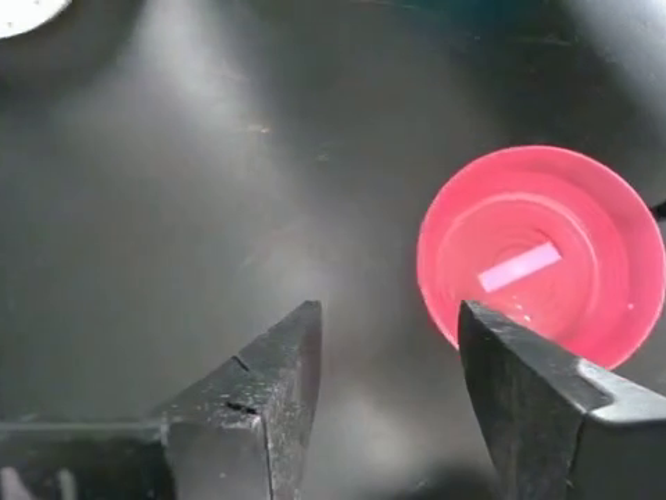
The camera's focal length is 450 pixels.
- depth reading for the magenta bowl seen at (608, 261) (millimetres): 237
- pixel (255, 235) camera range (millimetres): 287
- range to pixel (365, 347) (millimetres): 267
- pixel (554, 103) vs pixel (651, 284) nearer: pixel (651, 284)
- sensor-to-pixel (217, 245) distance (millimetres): 290
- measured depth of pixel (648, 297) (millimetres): 212
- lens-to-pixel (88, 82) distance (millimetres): 326
